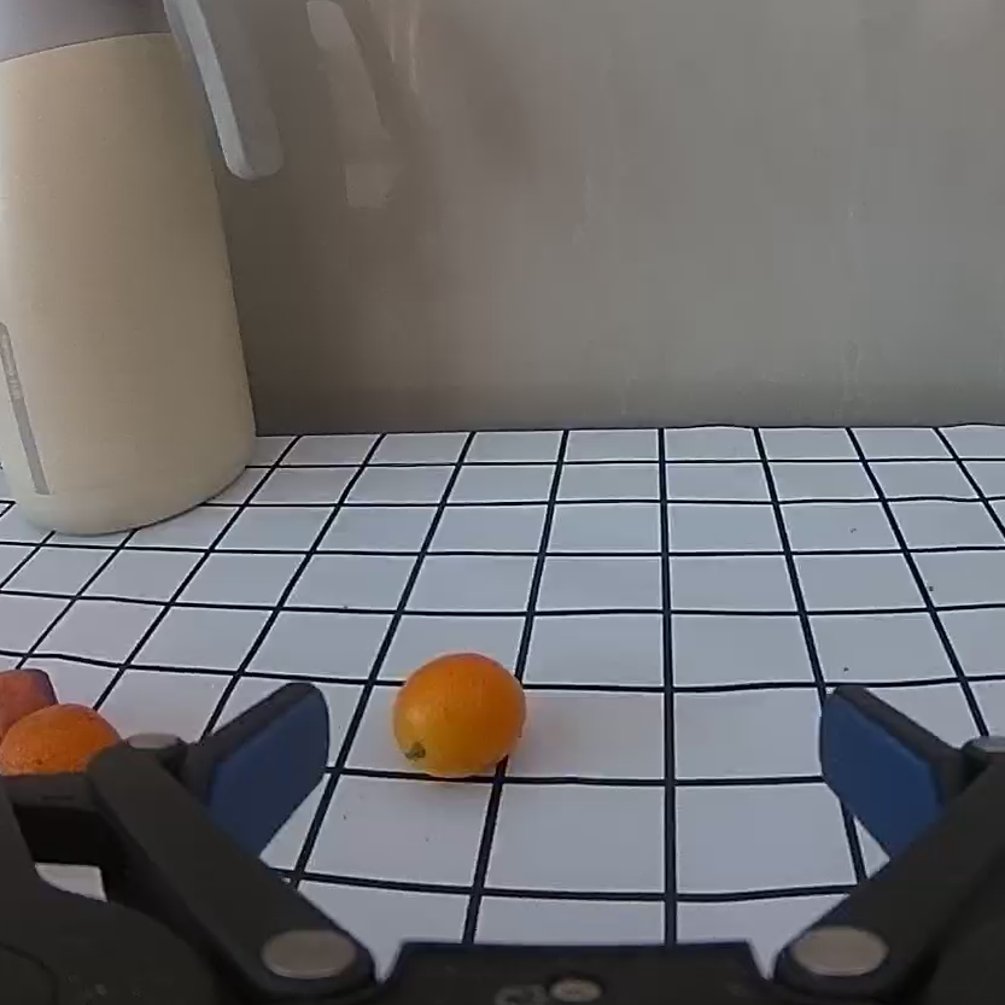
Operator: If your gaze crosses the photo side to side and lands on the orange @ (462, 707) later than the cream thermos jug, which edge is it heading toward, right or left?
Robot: Right
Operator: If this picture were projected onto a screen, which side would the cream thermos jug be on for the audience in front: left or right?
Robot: Left
